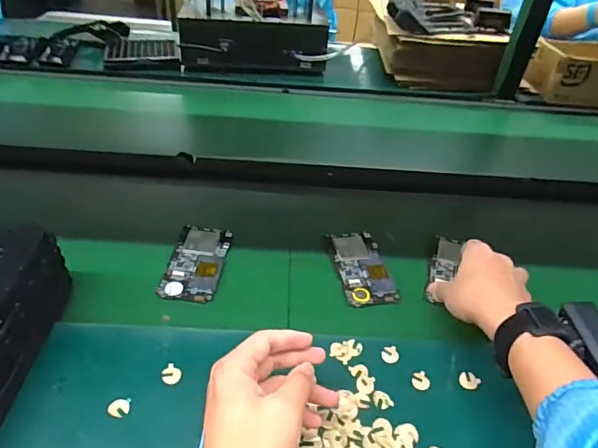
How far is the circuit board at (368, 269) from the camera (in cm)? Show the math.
Opposite edges: (350, 233), (375, 304)
True size ≈ 9.5 cm
Size in pixels = √((375 − 350)² + (304 − 233)²) = 75 px
Focal length ≈ 470 px
Depth = focal length × true size ÷ size in pixels = 470 × 9.5 ÷ 75 = 59.5 cm
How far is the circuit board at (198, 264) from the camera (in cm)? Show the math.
Opposite edges: (205, 227), (182, 300)
True size ≈ 9.4 cm
Size in pixels = √((205 − 182)² + (300 − 227)²) = 77 px
Depth = focal length × true size ÷ size in pixels = 470 × 9.4 ÷ 77 = 57.4 cm
